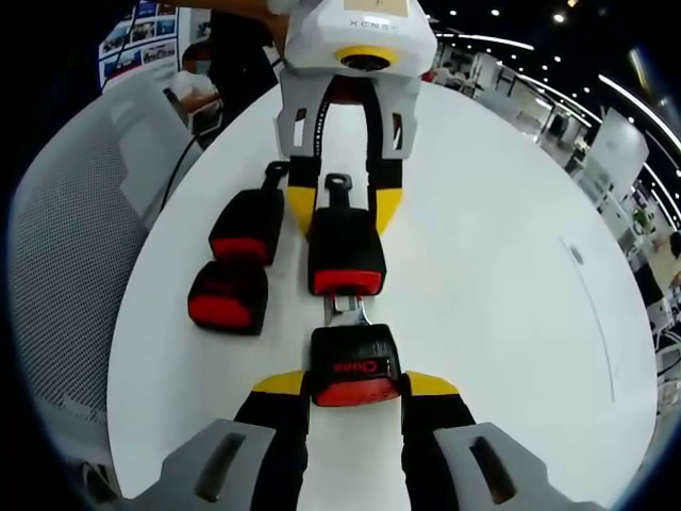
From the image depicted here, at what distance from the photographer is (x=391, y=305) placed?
0.548ft

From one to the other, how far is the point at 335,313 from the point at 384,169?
113 mm

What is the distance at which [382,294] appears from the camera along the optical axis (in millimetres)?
172

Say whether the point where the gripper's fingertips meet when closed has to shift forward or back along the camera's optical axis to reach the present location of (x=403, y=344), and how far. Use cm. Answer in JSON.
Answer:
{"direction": "forward", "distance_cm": 2.5}

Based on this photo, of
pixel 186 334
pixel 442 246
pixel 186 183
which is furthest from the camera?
pixel 186 183

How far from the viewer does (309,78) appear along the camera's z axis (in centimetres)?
11.0

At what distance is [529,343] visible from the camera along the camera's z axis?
15.3cm

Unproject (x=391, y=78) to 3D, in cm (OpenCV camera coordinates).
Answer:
(3.1, -12.9, 11.6)

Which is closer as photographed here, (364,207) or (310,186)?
(310,186)

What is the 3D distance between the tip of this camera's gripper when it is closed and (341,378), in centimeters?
2.0

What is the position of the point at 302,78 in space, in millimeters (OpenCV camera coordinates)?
(-29, -122, 109)

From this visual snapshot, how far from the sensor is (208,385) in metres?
0.117

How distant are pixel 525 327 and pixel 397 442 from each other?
159 mm

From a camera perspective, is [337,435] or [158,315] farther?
[158,315]

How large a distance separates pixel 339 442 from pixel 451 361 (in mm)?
98

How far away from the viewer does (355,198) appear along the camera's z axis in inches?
9.14

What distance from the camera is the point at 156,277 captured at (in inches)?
6.11

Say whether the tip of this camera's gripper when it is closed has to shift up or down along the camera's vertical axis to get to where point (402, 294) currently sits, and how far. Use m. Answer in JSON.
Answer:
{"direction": "up", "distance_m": 0.037}

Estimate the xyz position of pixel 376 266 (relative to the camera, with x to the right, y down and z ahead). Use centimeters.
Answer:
(1.9, 0.2, 14.9)

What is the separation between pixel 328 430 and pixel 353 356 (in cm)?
5.7

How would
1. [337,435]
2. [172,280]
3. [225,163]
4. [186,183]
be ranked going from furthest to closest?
[225,163] > [186,183] > [172,280] > [337,435]

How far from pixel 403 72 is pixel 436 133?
352mm

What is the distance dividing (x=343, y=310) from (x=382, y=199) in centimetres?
9.1

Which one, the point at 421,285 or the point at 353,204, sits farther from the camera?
the point at 353,204

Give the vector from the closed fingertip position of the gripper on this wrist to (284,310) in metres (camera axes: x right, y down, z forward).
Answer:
(-0.049, -0.028, 0.031)

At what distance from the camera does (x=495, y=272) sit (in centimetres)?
19.7

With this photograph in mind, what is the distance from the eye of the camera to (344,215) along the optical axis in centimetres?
17.8
